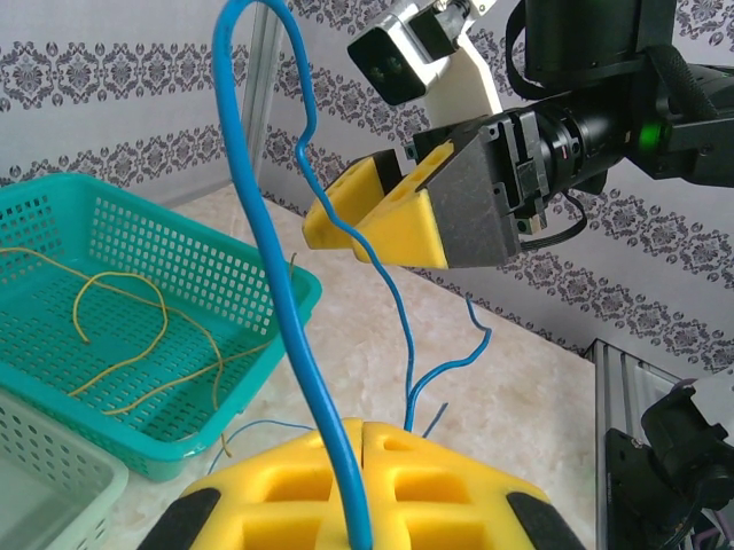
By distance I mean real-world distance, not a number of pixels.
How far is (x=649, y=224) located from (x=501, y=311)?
0.270 meters

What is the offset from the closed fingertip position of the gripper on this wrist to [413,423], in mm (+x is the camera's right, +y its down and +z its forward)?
(60, 129, 416)

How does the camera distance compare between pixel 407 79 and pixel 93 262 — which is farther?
pixel 93 262

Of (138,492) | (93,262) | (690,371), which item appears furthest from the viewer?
(690,371)

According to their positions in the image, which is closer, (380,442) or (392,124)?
(380,442)

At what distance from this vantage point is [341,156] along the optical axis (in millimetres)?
828

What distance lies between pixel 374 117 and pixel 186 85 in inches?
11.97

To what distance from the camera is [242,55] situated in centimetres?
76.6

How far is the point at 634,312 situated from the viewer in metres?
0.716

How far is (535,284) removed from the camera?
0.769 meters

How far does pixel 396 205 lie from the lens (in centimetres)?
18.6

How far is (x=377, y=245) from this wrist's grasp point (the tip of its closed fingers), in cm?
11.0

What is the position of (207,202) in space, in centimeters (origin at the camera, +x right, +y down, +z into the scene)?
(-26.2, -13.2, 77.4)

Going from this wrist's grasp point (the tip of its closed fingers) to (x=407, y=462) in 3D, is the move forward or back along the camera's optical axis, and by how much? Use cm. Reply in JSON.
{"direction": "back", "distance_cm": 2.1}

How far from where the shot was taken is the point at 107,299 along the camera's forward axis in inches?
20.66

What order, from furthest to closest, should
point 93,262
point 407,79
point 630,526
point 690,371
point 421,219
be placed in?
point 690,371 > point 93,262 > point 630,526 > point 407,79 > point 421,219

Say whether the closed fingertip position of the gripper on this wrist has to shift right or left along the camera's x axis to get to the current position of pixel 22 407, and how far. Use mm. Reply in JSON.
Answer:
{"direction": "left", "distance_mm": 237}

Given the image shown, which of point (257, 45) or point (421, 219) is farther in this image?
point (257, 45)

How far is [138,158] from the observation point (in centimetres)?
67.3

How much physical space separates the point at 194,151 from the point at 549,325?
68.8cm

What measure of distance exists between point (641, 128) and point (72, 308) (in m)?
0.539

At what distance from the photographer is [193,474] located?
15.50 inches

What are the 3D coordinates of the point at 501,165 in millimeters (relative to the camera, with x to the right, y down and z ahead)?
(64, -51, 201)

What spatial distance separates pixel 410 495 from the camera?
0.073 meters

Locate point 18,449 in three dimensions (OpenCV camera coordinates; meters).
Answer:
(-0.259, 0.130, 0.339)

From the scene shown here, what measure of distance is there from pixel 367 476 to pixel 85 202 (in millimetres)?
585

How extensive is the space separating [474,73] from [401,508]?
21.4 centimetres
